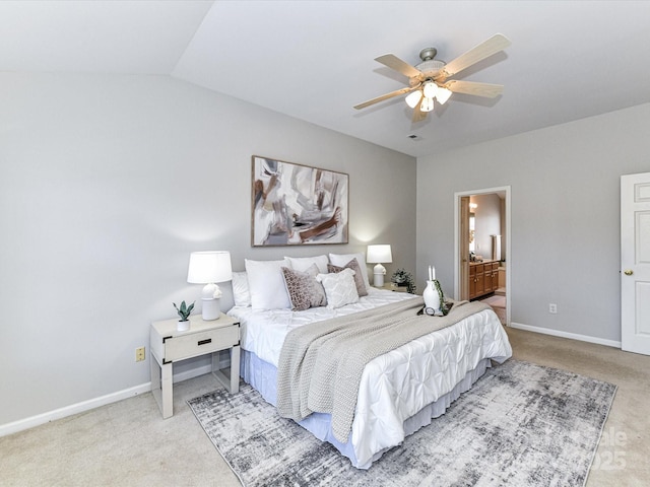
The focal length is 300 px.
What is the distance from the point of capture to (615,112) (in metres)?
3.51

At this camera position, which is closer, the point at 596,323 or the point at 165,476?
the point at 165,476

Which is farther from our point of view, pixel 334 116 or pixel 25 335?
pixel 334 116

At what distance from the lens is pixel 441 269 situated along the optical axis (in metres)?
5.15

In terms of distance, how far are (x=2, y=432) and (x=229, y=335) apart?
1527 mm

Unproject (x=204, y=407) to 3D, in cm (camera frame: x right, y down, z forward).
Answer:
(-94, 128, 231)

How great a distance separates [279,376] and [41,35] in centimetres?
257

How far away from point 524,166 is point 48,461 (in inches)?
221

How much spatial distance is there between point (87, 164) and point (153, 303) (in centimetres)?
122

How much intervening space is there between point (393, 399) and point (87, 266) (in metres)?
2.41

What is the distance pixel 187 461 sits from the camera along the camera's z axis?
176 cm

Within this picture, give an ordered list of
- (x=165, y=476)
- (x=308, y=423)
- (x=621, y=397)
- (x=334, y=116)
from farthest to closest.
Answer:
(x=334, y=116), (x=621, y=397), (x=308, y=423), (x=165, y=476)

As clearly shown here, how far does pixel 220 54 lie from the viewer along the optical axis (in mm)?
2363

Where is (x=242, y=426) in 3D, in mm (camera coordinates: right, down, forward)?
(-578, 1281, 2076)

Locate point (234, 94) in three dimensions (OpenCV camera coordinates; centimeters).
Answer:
(-93, -152, 304)

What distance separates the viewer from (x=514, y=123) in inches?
149

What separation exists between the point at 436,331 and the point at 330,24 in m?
2.29

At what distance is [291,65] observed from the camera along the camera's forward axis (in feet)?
8.25

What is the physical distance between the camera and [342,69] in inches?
101

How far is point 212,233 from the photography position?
116 inches

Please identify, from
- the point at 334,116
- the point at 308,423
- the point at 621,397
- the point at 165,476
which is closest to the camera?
the point at 165,476

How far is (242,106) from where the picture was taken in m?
3.14

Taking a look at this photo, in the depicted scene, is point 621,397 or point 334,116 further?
point 334,116
